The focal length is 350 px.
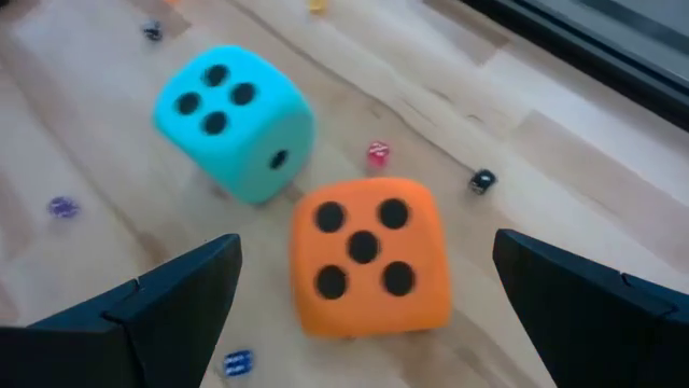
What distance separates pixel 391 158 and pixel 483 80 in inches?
4.12

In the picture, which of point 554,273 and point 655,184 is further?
point 655,184

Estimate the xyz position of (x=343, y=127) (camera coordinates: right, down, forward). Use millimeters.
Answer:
(1, -54, 292)

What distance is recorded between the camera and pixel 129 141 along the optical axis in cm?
31.2

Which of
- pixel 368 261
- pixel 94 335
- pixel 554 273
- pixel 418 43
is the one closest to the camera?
pixel 94 335

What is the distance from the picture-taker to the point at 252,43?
1.096ft

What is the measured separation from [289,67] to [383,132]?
0.360 feet

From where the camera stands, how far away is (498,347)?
224 millimetres

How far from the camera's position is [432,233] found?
17.5 cm

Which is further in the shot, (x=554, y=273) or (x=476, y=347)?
(x=476, y=347)

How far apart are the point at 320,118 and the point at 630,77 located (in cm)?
23.9

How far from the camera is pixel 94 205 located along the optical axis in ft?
0.96

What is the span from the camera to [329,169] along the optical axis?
0.920 feet

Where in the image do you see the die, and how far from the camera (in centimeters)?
(366, 257), 17.3 centimeters

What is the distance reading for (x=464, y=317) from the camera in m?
0.23

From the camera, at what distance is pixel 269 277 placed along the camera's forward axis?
10.11 inches

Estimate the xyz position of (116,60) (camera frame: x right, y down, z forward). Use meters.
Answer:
(-0.225, -0.131, 0.347)

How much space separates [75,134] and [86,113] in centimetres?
2.2
